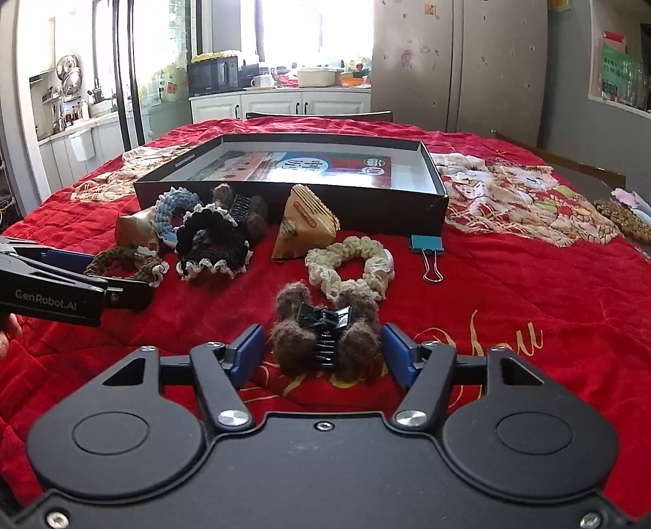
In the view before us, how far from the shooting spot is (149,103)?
174.5 cm

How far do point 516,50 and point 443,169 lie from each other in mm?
1318

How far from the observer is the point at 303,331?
13.7cm

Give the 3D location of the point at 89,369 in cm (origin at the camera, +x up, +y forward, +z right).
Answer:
(-7.1, 13.7, -14.6)

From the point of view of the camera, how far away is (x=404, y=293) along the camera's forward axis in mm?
197

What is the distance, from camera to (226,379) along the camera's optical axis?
0.072 m

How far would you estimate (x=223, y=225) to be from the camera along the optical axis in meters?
0.223

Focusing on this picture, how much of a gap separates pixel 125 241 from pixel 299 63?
2.311 m

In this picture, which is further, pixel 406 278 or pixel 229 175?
pixel 229 175

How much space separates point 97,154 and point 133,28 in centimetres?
144.6

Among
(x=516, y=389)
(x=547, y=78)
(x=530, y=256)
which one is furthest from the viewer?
(x=547, y=78)

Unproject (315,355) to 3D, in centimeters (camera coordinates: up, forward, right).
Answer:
(-4.6, 13.8, -0.4)

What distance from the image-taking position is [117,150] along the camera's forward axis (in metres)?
2.095

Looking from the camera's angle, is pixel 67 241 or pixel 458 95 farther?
pixel 458 95

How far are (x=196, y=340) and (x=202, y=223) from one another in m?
0.099

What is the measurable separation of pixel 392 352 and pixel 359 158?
1.162 feet

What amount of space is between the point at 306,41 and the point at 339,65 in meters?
0.400

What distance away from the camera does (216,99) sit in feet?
6.217

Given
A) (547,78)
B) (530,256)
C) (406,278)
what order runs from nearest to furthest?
(406,278) → (530,256) → (547,78)

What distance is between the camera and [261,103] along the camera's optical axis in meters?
1.857

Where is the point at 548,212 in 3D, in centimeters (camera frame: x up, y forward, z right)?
(5.8, 31.6, 29.5)

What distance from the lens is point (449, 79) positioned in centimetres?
120.6

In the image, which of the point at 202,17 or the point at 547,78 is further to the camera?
the point at 202,17
